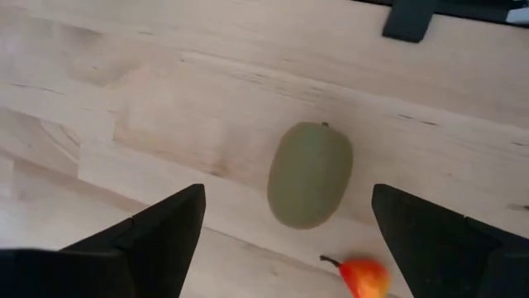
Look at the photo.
The true width of the fruit at x=309, y=176 is 0.049 m.
In camera coordinates, the fruit at x=309, y=176 has a depth of 0.158 m.
